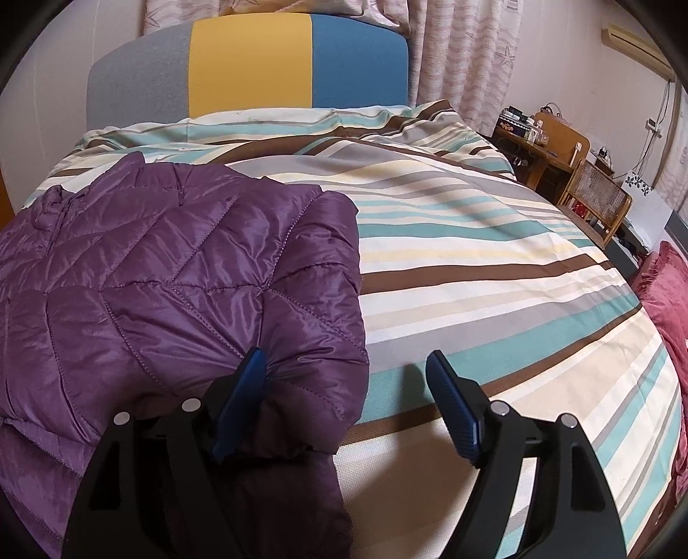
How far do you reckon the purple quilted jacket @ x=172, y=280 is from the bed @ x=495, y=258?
approximately 9.3 inches
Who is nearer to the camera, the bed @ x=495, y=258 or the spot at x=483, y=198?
the bed @ x=495, y=258
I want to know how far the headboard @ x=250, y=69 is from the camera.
approximately 21.3 inches
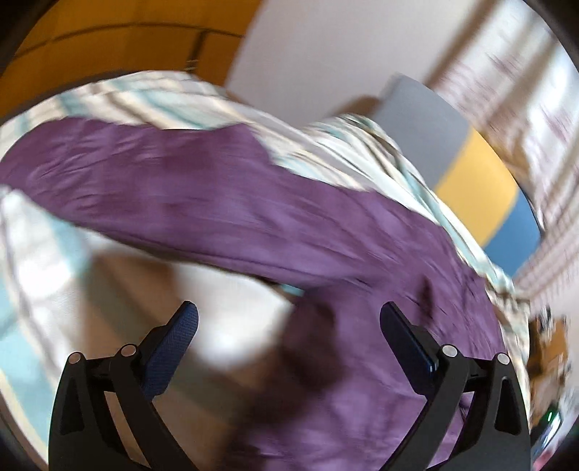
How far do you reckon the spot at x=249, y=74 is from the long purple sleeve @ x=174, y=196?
approximately 55.8 inches
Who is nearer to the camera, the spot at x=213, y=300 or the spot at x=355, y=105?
the spot at x=213, y=300
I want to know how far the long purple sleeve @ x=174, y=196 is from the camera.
approximately 5.2 inches
